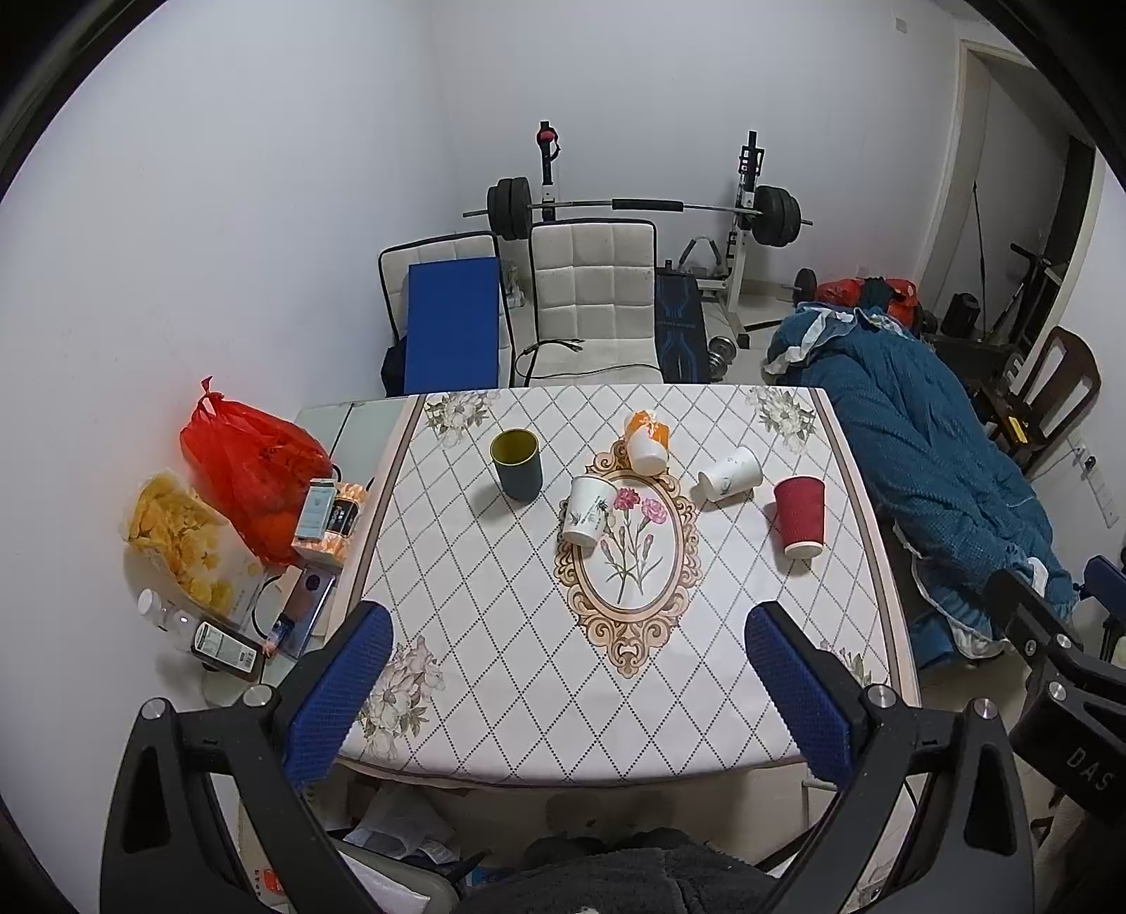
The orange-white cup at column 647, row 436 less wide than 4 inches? yep
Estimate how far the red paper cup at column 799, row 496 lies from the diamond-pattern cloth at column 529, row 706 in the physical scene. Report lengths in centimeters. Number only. 49.9
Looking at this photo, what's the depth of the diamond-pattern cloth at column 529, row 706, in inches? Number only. 20.3
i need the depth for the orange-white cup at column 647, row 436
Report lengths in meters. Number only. 0.691
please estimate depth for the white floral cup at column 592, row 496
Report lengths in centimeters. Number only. 63.3
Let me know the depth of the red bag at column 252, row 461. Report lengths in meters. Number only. 0.591
